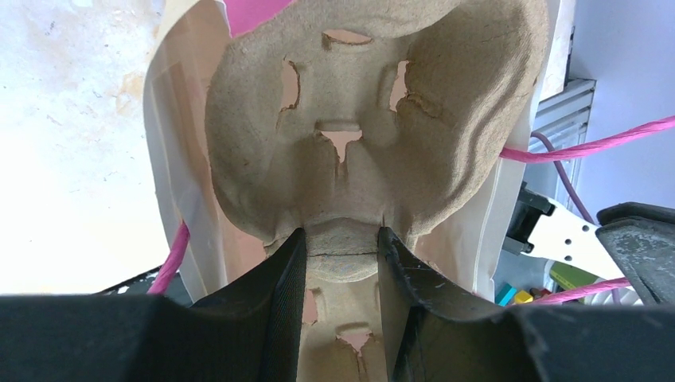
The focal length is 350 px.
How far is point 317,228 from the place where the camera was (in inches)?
5.46

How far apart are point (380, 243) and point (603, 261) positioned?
1.144 ft

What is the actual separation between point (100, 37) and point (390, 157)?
265mm

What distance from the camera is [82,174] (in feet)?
0.984

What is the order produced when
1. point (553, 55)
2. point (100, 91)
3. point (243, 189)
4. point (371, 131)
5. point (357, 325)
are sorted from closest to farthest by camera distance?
1. point (243, 189)
2. point (371, 131)
3. point (357, 325)
4. point (100, 91)
5. point (553, 55)

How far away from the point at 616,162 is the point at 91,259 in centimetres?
76.7

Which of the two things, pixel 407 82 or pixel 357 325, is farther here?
pixel 357 325

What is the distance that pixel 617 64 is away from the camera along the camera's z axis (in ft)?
1.717

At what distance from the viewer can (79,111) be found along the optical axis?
281 mm

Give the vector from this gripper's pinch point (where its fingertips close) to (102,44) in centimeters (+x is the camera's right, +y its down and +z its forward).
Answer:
(-19.1, -13.6, 12.0)

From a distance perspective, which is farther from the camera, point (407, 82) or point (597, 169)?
point (597, 169)

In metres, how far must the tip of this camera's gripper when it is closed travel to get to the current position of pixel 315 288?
0.028

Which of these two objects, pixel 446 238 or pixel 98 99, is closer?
pixel 446 238

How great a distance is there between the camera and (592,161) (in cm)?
62.2

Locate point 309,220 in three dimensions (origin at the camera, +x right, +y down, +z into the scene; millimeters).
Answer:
(-14, 12, 139)

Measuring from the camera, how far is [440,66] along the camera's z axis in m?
0.122

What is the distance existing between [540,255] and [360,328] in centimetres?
27.9

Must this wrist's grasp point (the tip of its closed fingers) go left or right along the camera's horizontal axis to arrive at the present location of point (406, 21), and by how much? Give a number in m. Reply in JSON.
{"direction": "right", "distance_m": 0.020}

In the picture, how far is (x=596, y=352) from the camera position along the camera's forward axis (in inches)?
1.17

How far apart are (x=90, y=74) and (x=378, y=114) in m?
0.261

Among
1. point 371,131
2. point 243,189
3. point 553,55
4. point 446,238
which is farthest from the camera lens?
point 553,55

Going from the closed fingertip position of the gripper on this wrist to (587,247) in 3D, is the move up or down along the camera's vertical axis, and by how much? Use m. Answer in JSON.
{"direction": "down", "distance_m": 0.040}

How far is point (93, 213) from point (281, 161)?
0.275m

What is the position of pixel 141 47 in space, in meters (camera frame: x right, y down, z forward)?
(-0.166, -0.118, 0.281)

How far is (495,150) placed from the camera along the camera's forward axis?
122mm

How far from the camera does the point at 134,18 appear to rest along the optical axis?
0.892 ft

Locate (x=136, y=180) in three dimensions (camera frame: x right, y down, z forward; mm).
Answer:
(-194, -10, 321)
